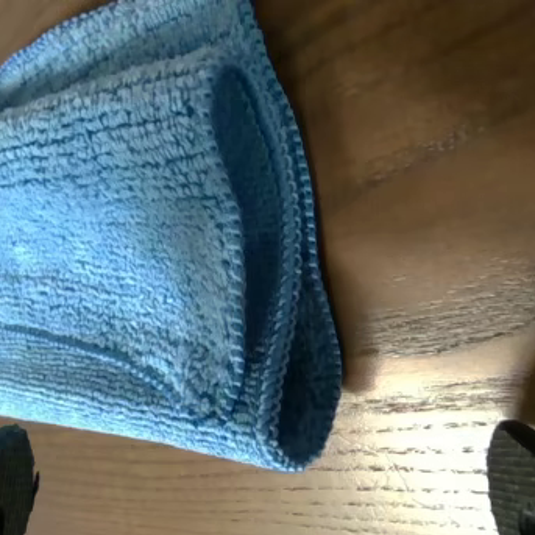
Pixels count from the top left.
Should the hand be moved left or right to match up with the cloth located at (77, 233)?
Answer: left
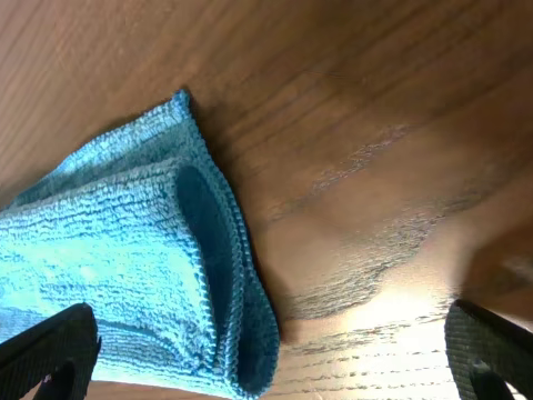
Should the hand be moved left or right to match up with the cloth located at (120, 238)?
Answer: left
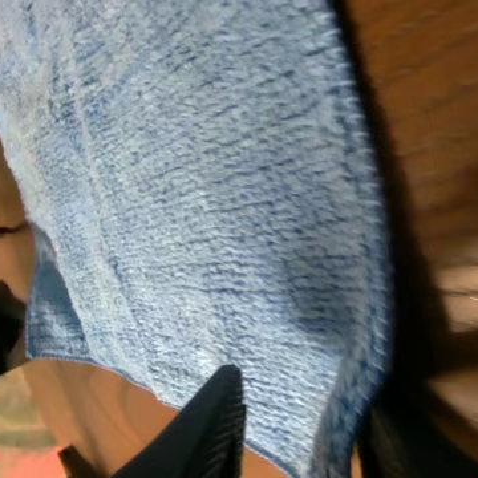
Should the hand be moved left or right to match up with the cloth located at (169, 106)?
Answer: left
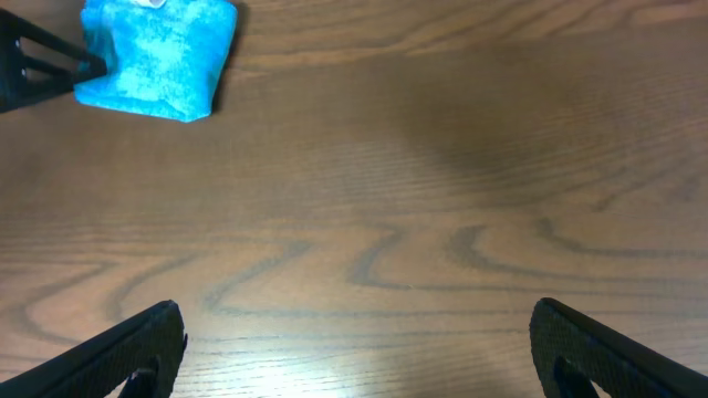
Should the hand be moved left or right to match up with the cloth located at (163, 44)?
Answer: left
